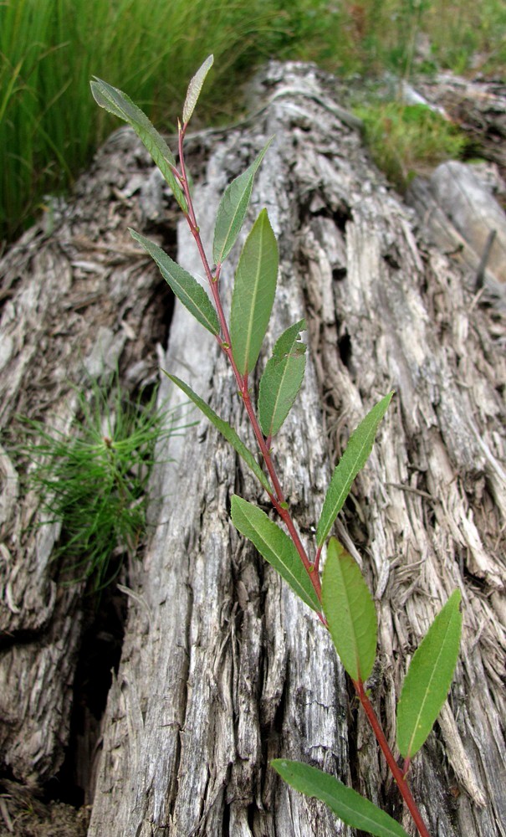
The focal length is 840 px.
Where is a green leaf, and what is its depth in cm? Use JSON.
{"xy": [429, 679], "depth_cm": 26.3}
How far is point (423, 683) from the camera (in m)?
0.263
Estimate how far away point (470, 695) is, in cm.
31.6
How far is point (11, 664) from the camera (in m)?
0.370
